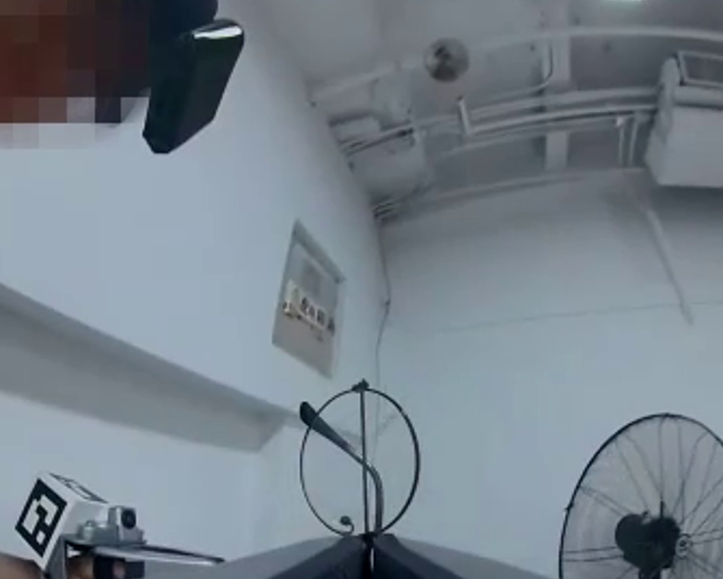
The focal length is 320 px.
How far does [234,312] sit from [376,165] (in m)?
1.63

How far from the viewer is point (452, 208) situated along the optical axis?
249.2 cm

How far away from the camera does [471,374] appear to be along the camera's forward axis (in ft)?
5.79

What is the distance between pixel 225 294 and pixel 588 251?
6.840 feet

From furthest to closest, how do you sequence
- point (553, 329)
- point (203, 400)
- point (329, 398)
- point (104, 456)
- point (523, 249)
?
point (523, 249)
point (553, 329)
point (329, 398)
point (203, 400)
point (104, 456)

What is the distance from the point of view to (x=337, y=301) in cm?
173.9

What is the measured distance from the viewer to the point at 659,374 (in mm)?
1309

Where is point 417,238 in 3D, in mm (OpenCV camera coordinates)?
(416, -389, 2468)

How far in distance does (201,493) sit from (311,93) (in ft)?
6.80

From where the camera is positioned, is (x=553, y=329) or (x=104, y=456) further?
(x=553, y=329)

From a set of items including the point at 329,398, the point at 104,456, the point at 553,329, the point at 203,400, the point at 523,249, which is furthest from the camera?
the point at 523,249

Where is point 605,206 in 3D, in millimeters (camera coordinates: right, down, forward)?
(1660, -672, 1982)

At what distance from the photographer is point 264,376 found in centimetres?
107.8

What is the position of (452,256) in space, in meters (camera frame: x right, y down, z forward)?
(0.629, -0.249, 2.265)

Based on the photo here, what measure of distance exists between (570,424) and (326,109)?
2265 mm

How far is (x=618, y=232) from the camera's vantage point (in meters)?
1.85

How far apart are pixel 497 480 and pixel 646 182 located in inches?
92.44

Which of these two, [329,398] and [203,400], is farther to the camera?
[329,398]

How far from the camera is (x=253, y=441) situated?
112.3cm

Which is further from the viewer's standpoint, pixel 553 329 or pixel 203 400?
pixel 553 329

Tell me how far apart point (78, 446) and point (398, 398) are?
1609mm

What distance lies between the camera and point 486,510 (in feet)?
4.31

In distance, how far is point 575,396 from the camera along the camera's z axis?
1.46 meters
